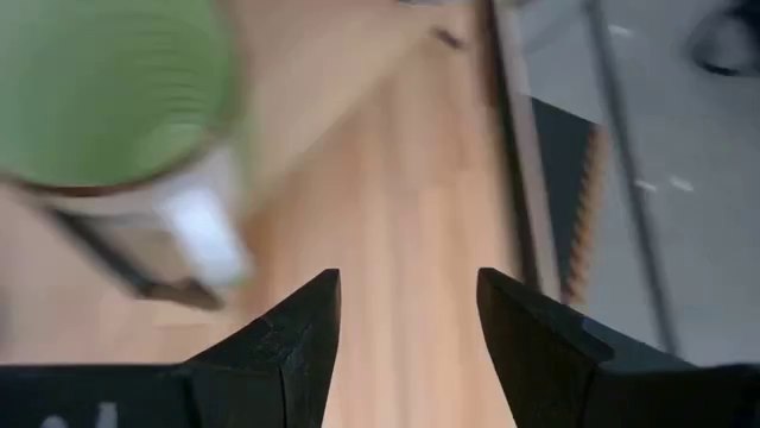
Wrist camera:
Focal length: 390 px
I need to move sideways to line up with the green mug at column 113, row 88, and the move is 124mm to the left.
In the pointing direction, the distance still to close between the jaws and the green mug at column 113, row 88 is 77mm.
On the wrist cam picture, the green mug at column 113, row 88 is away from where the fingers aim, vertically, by 50mm up.
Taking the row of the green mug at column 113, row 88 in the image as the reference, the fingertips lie below it.
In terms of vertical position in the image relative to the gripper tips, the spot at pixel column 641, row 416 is further down.
